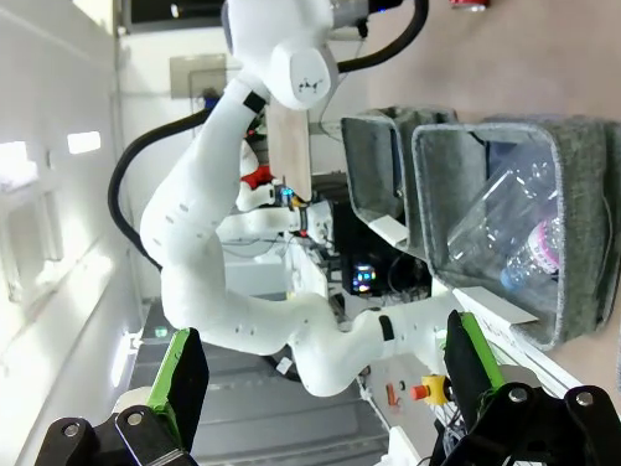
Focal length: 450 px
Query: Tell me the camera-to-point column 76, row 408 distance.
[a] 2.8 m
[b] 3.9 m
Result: a
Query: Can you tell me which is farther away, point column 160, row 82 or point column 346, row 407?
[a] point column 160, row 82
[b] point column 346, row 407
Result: a
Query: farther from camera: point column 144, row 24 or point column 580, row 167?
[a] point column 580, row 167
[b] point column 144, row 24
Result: b
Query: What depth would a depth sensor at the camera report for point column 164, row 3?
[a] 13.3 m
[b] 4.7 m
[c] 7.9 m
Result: b
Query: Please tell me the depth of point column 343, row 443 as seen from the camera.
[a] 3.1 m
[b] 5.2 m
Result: a
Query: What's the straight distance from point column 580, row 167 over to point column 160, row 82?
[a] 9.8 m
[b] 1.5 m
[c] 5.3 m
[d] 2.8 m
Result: c
